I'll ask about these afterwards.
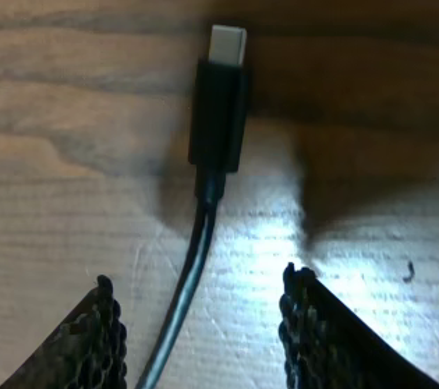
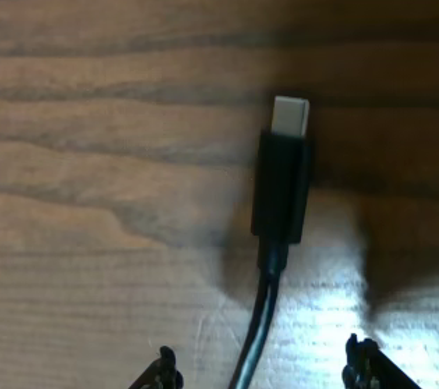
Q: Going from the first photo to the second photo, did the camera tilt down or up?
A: up
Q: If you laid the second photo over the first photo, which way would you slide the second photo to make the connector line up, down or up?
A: up
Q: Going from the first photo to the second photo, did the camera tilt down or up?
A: up
